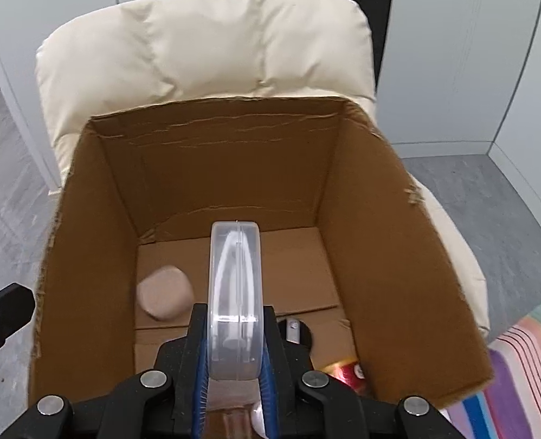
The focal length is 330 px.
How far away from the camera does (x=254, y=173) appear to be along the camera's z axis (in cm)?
39.8

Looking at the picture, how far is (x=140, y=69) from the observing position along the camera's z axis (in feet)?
1.362

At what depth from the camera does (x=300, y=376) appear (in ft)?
0.255

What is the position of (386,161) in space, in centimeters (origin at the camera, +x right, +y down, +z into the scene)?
(10.3, -5.1, 27.9)

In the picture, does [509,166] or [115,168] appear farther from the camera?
[509,166]

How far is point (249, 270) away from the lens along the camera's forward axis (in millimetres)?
101

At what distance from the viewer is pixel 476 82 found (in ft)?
3.435

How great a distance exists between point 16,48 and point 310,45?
0.782 meters

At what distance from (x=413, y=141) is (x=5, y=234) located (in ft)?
5.330

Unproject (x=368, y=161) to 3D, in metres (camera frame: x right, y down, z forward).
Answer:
(0.096, -0.056, 0.310)

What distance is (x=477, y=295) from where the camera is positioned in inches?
12.33

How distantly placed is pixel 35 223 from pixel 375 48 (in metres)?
1.302

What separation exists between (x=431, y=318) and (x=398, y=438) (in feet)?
0.639

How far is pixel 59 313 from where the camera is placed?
0.619ft

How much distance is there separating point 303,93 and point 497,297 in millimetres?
914

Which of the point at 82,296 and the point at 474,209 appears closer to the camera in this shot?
the point at 82,296

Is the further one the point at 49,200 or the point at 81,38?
the point at 49,200

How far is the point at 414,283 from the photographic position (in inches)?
9.89

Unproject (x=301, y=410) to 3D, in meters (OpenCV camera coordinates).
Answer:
(0.008, 0.044, 0.068)

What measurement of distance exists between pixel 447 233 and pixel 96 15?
1.795 ft

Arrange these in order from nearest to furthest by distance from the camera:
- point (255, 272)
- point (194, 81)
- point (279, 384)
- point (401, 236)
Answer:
point (279, 384) → point (255, 272) → point (401, 236) → point (194, 81)

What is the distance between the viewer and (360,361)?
1.182ft

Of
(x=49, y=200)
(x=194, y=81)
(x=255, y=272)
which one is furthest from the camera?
(x=49, y=200)
